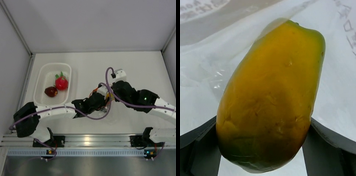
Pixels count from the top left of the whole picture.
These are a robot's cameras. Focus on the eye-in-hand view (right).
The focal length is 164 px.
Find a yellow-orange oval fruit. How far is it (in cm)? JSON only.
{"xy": [269, 94], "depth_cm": 9.1}
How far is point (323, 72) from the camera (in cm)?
27.6
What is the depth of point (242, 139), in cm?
9.3
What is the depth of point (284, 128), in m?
0.092
